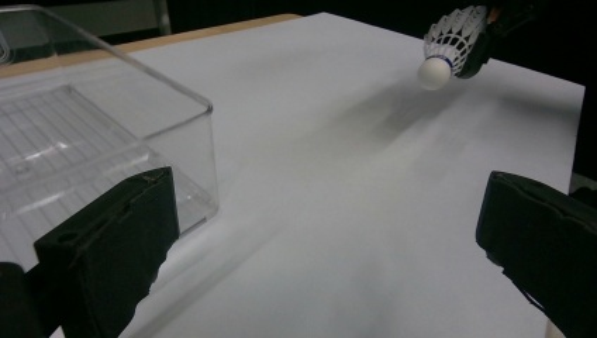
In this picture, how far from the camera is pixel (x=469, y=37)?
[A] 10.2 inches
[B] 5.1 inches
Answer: A
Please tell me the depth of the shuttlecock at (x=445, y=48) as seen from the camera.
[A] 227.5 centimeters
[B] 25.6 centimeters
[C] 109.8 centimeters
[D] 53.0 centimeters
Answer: B
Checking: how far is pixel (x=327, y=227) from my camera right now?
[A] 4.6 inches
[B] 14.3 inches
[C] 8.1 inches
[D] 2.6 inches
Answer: C
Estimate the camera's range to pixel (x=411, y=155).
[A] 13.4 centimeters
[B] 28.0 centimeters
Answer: B
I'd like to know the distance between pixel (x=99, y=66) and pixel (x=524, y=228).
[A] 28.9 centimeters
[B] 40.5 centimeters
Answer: A
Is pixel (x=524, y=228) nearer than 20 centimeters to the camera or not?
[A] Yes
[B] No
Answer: A
